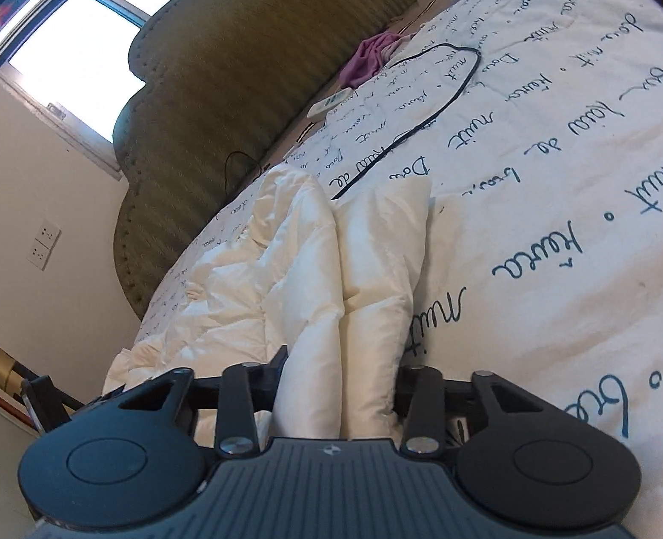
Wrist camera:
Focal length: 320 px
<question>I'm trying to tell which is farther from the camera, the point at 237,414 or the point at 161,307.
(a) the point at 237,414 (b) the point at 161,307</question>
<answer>(b)</answer>
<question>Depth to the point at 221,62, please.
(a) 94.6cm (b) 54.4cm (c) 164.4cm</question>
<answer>(a)</answer>
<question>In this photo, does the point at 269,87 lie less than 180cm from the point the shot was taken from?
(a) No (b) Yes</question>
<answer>(b)</answer>
